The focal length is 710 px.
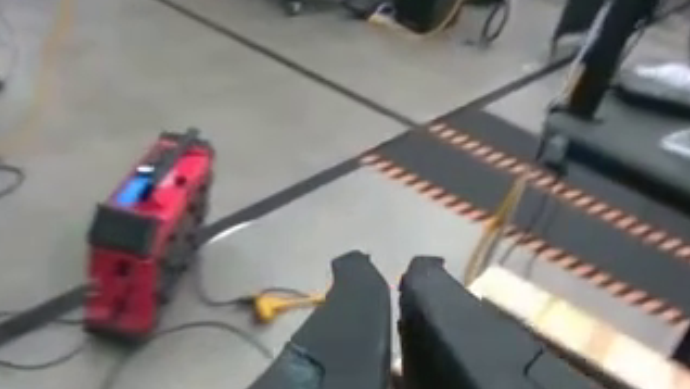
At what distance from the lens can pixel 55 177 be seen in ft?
7.84

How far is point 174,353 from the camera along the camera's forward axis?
184.2 cm

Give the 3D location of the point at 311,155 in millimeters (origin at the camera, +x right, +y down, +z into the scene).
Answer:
(-142, -164, 2916)

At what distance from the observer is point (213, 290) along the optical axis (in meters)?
2.08

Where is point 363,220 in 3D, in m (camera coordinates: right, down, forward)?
(0.065, 0.093, 2.593)

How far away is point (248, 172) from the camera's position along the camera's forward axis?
2706 mm

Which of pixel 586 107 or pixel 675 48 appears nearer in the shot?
pixel 586 107

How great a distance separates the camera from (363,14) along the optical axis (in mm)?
4733

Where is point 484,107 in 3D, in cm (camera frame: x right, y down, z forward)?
(74.7, -46.8, 377.3)

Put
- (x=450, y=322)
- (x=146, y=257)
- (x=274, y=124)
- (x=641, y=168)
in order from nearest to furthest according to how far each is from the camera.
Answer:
(x=450, y=322)
(x=641, y=168)
(x=146, y=257)
(x=274, y=124)

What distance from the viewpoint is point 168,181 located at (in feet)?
5.84

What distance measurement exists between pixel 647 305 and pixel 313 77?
1944 mm

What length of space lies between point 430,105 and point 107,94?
1612 mm

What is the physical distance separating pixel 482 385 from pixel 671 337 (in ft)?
8.39

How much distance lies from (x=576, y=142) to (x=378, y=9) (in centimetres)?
386.6

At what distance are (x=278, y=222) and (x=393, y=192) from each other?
1.851 ft

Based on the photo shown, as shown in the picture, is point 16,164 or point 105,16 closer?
point 16,164

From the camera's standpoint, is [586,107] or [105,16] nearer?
[586,107]

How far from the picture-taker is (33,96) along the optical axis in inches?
111.05

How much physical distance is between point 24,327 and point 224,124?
137.1cm

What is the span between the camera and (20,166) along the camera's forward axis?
94.19 inches

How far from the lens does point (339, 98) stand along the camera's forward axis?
3.49m

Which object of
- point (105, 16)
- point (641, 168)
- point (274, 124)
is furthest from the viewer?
point (105, 16)
